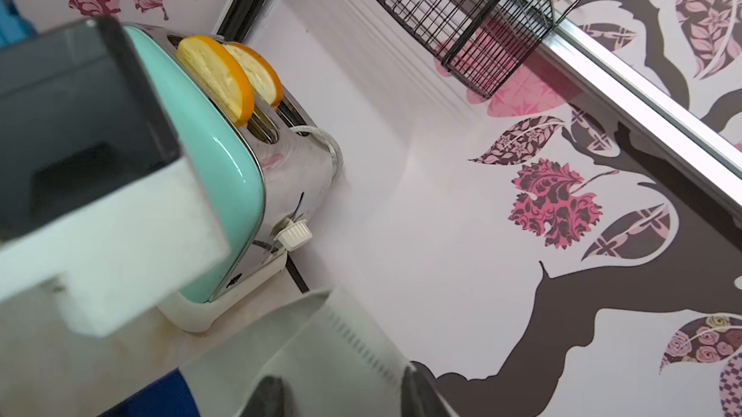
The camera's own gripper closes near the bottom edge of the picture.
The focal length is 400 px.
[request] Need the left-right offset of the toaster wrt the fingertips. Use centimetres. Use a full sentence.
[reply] I need to move sideways to line up with the toaster, and the move is 7.0 cm to the left.
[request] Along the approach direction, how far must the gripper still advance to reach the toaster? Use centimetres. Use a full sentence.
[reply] The approach-axis offset between the TCP and the toaster is 25.8 cm.
